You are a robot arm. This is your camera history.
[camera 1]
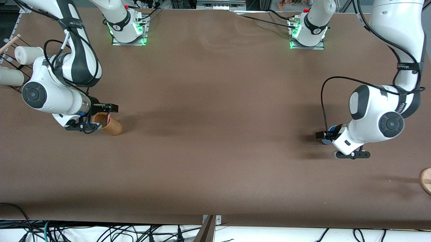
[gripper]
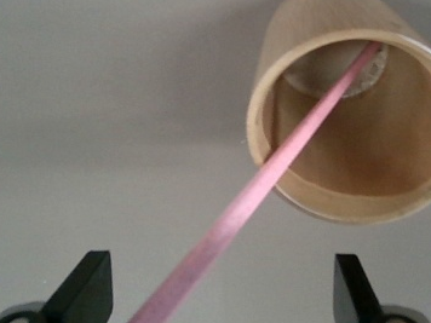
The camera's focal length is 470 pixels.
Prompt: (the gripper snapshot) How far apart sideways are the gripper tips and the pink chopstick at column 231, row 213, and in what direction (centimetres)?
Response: right by 0.2 cm

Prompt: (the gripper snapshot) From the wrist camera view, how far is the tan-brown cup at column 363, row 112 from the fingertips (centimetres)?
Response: 13.5 cm

